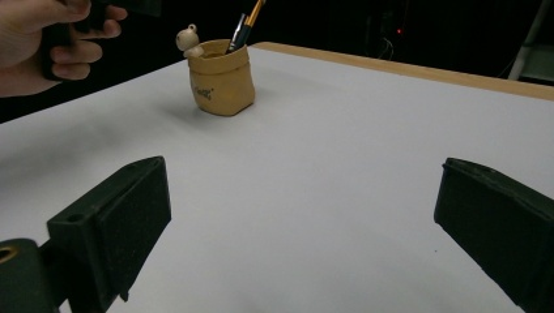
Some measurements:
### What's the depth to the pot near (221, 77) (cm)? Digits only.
33.3

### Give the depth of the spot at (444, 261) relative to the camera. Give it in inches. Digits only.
6.9

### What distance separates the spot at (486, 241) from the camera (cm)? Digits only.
7.6

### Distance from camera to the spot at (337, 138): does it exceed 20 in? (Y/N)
N.

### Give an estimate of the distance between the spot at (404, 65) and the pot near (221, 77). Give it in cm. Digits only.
31.7

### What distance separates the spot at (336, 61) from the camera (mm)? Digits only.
521

